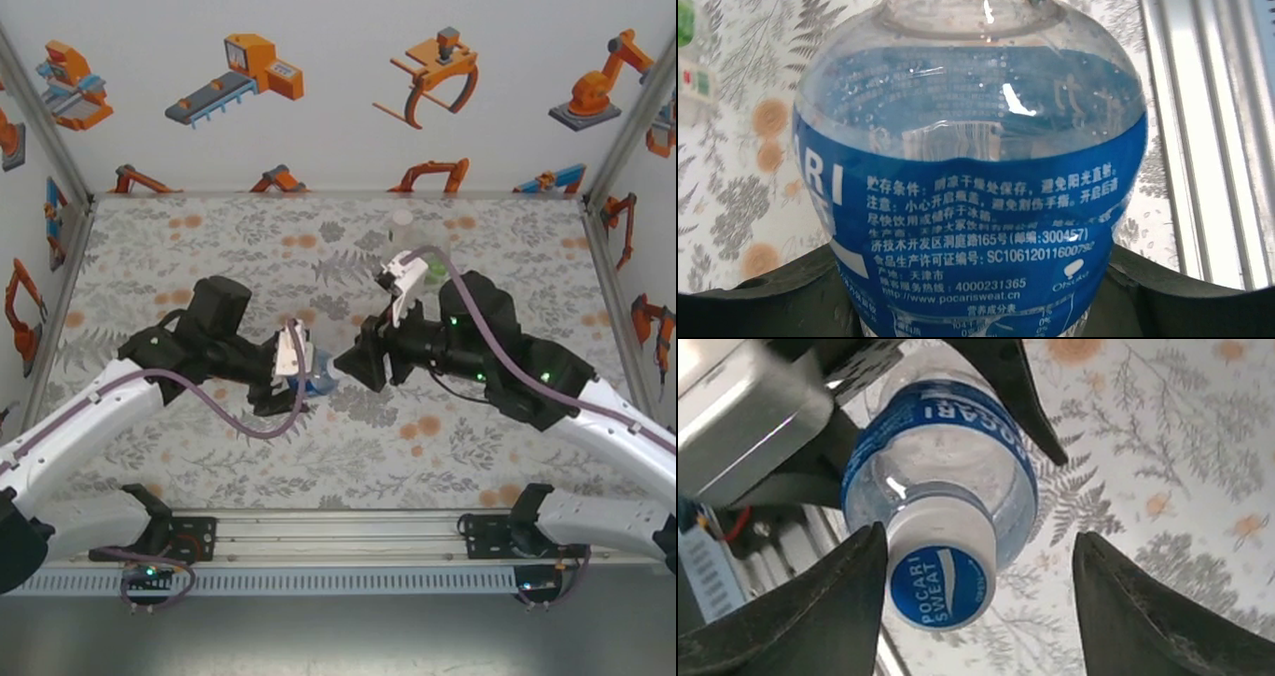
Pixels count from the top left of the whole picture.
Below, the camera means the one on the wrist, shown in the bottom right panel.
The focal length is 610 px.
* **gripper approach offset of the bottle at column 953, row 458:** 1.4 in
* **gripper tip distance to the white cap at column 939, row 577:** 0.5 in
